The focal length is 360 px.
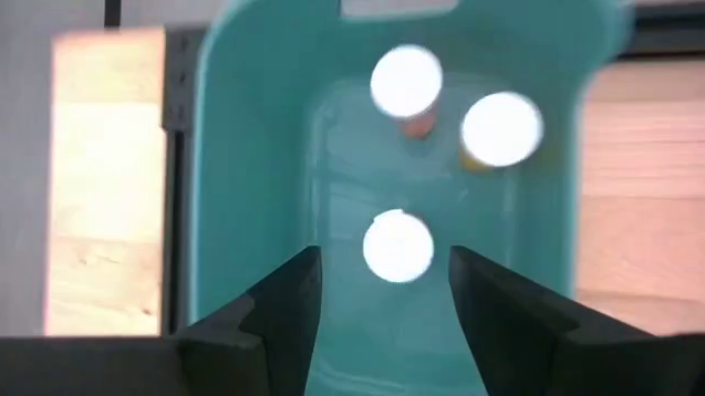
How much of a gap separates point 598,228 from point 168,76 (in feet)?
0.799

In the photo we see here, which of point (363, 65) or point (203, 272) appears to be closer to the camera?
point (203, 272)

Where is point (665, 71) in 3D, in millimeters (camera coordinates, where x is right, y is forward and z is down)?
(149, 169, -61)

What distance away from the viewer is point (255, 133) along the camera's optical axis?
0.167 meters

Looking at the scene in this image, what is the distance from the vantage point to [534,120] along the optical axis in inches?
4.91

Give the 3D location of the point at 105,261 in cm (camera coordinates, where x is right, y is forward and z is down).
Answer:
(-16.9, 24.4, 4.4)

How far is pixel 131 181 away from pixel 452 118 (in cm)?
20.9

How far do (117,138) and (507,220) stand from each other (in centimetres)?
25.1

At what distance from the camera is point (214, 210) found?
14.4cm

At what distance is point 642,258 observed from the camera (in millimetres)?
171

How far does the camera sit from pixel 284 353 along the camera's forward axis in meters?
0.070

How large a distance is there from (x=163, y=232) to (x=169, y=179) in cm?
3.3

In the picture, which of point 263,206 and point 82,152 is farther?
point 82,152

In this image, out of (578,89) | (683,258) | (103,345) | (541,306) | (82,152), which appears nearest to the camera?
(103,345)

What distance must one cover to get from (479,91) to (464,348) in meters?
0.136

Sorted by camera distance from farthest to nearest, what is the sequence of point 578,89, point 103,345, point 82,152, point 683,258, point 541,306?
point 82,152 → point 683,258 → point 578,89 → point 541,306 → point 103,345

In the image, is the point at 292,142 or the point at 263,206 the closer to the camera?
the point at 263,206

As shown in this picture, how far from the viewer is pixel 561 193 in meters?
0.139

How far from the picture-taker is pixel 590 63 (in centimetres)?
12.0

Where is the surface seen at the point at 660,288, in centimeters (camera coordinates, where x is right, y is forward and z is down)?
(14.9, 17.0, 4.4)

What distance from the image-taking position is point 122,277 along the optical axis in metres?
0.241

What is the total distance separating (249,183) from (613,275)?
0.183 metres

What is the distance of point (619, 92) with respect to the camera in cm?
17.3
